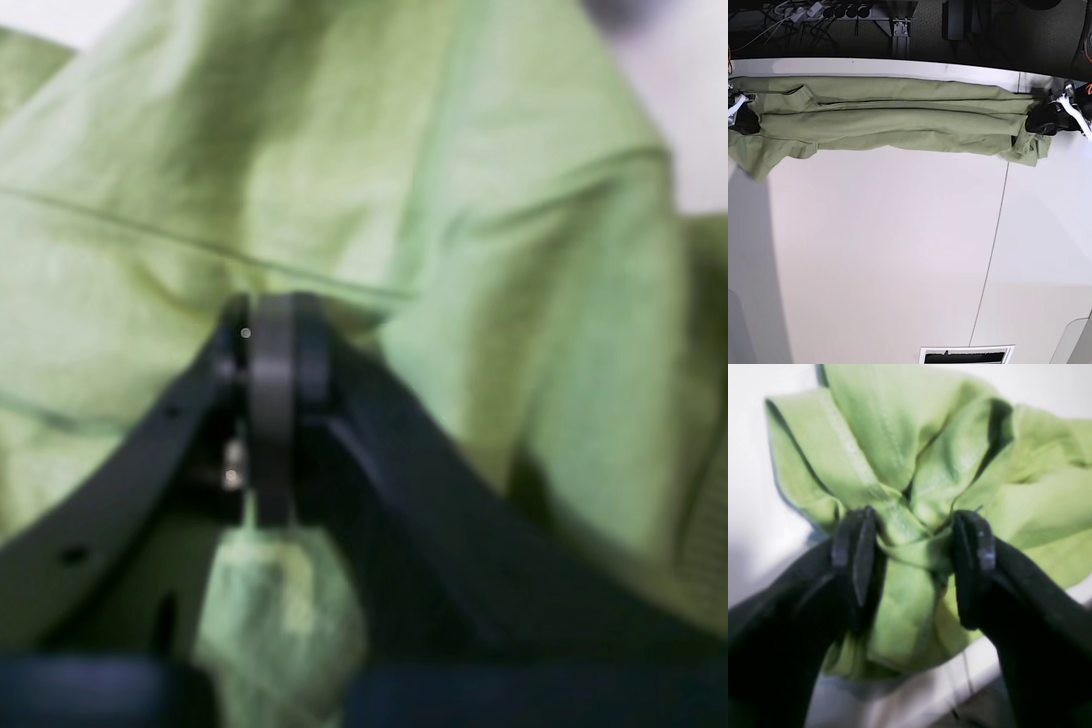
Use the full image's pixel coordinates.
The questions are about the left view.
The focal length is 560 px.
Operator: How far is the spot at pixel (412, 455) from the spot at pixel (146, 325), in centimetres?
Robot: Approx. 7.7 centimetres.
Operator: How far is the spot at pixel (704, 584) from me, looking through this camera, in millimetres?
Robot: Approx. 102 millimetres.
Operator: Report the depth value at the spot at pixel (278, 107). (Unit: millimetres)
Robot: Approx. 121 millimetres.
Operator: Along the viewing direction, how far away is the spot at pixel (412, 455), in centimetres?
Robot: Approx. 7.5 centimetres.
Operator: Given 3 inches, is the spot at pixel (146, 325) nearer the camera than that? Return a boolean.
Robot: False
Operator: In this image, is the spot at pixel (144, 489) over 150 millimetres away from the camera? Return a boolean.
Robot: False
